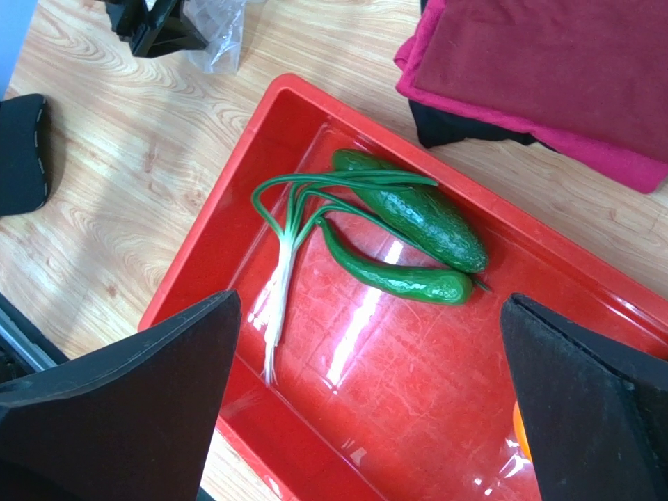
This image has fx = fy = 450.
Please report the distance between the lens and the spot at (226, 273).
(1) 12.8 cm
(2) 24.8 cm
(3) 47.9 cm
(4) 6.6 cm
3

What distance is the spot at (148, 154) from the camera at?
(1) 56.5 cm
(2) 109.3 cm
1

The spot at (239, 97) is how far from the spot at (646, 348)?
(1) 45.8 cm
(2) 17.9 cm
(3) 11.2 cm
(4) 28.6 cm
1

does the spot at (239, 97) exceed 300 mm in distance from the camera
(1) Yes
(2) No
1

